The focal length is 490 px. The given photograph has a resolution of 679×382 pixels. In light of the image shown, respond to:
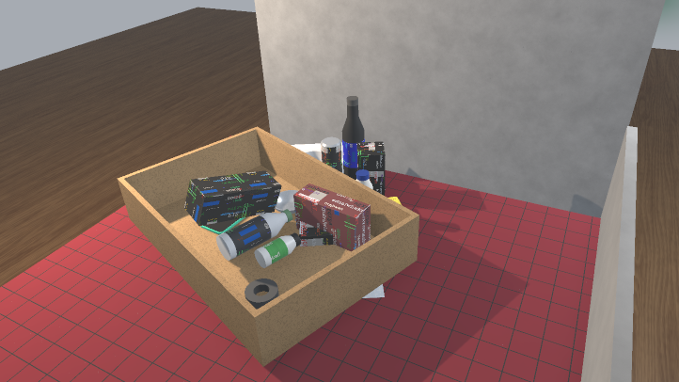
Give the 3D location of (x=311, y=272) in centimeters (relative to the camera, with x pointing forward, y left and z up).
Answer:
(105.3, 5.9, -17.2)

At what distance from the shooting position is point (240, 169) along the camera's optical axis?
4.606 feet

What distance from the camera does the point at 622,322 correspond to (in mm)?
614

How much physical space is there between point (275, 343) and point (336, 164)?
21.65 inches

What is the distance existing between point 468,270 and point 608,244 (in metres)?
0.27

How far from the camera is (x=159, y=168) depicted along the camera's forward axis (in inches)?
48.55

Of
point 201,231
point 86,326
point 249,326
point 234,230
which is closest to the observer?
point 249,326

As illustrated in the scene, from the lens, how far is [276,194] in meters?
1.13

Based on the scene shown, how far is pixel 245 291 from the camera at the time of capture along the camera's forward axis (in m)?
0.99

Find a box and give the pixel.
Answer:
[334,215]

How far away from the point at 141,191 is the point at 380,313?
2.207 ft

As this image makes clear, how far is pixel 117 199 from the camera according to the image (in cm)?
270.4

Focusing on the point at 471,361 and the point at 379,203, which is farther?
the point at 379,203

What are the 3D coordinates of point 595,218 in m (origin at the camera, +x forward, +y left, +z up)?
(1.179, -0.608, -0.066)

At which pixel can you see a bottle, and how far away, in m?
[276,249], 1.063 m

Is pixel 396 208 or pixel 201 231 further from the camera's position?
pixel 201 231

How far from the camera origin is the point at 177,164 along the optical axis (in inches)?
49.66

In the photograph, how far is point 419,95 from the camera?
1490 millimetres

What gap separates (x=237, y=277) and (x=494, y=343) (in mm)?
523
